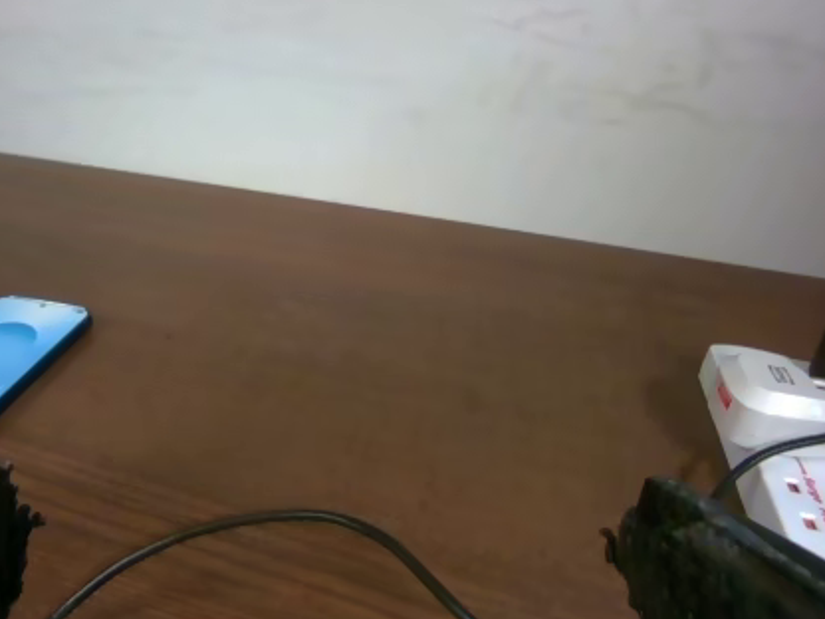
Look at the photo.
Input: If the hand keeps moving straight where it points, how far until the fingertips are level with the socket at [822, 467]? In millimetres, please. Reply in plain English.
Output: Roughly 177 mm.
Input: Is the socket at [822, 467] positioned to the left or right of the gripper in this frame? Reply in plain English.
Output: The socket at [822, 467]? right.
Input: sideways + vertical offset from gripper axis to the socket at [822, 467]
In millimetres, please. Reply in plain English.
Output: Move 244 mm right and 152 mm down.
